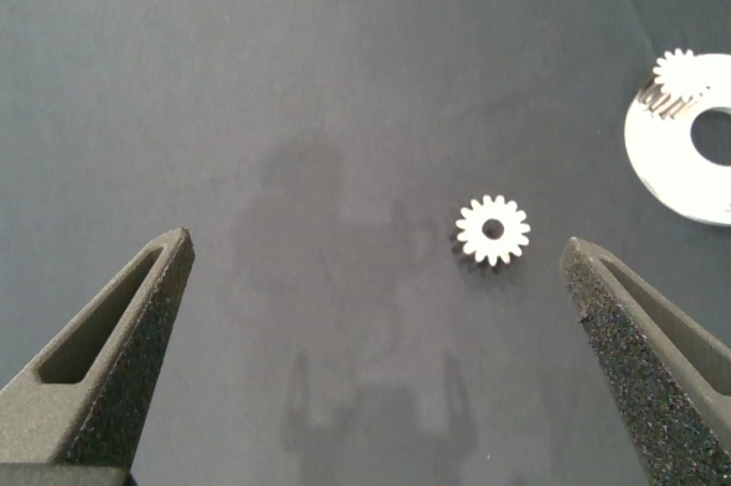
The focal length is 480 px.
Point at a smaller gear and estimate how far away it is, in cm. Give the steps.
Position in the image: (492, 227)
Edges: (459, 240), (524, 221)
Size in the image = sqrt((524 - 459)^2 + (240 - 221)^2) = 68 px
Actual size: about 4.7 cm
Distance from the camera = focal length * actual size / size in the image = 480 * 4.7 / 68 = 33.2 cm
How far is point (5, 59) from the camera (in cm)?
41.6
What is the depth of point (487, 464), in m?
0.323
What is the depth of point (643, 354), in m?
0.089
